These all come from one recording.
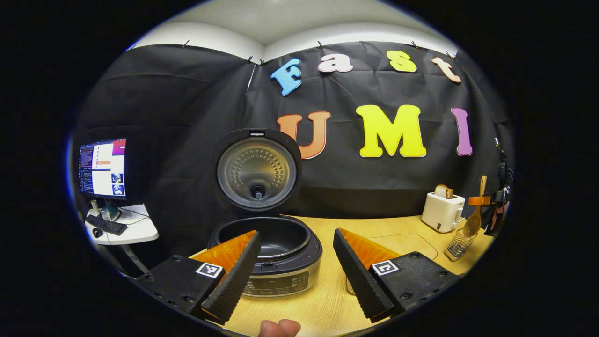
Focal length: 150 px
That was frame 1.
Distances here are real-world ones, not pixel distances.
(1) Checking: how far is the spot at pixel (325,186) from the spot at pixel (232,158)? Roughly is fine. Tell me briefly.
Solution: Just about 484 mm.
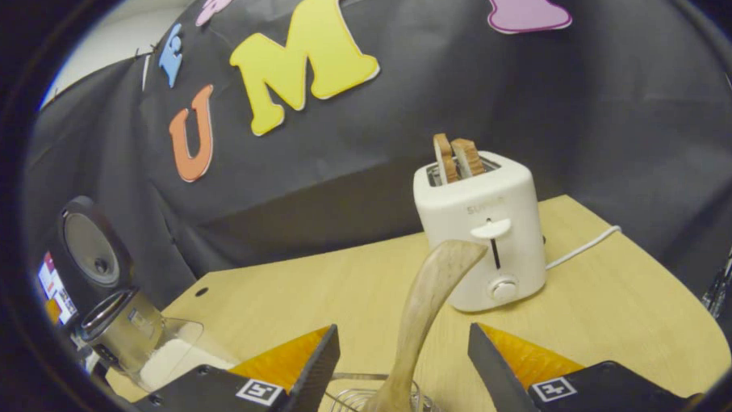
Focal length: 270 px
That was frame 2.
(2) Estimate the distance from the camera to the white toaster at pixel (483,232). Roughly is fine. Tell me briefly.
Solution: 238 mm or so.
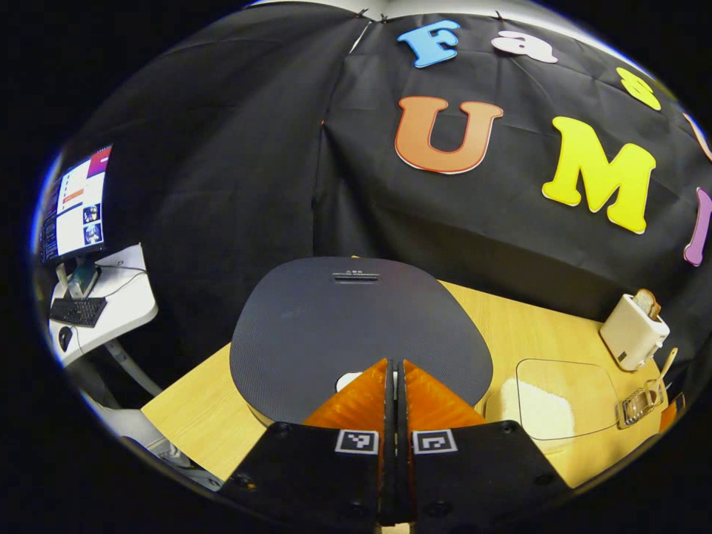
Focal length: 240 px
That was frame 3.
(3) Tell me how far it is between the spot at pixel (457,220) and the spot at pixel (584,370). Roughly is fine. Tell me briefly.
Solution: I'd say 524 mm.
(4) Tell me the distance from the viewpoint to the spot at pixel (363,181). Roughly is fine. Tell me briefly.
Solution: Somewhere near 671 mm.
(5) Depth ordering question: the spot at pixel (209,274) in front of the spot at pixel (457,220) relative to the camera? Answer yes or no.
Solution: no
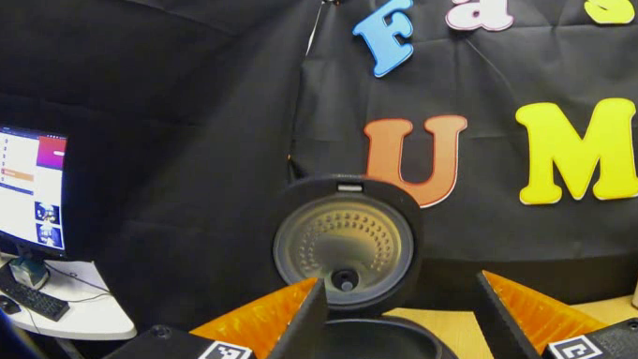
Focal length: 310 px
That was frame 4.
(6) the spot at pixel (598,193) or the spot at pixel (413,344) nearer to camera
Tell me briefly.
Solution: Should be the spot at pixel (413,344).
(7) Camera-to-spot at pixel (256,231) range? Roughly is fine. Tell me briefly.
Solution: Around 946 mm.
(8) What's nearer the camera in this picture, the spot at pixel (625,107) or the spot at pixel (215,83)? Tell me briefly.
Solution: It looks like the spot at pixel (625,107) is nearer.
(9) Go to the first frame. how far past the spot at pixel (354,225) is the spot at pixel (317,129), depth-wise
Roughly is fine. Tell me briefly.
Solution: It's 156 mm farther away.
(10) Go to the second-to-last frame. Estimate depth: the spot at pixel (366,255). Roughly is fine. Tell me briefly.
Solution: Maybe 776 mm.
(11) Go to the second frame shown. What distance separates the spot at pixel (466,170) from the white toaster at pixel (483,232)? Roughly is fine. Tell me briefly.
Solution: 122 mm or so.
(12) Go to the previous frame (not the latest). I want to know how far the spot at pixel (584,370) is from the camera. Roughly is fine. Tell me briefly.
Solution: About 257 mm from the camera.
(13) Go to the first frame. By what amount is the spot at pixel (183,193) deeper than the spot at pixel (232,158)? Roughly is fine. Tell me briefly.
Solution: 342 mm more distance.
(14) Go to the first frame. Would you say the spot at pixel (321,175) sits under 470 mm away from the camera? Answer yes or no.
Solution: no
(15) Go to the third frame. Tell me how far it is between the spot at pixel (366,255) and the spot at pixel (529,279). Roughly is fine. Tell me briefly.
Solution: I get 517 mm.
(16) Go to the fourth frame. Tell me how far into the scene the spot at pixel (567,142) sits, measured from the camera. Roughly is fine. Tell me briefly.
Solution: 500 mm.
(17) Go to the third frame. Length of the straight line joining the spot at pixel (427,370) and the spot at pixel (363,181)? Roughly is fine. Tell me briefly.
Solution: Somewhere around 656 mm.
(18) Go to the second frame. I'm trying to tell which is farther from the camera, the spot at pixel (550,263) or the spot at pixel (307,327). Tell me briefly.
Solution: the spot at pixel (307,327)
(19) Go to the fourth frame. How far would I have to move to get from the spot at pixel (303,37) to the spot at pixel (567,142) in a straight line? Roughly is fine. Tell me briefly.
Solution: They're about 1021 mm apart.
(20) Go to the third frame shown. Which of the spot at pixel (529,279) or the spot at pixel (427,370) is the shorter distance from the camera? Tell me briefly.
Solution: It looks like the spot at pixel (427,370) is nearer.
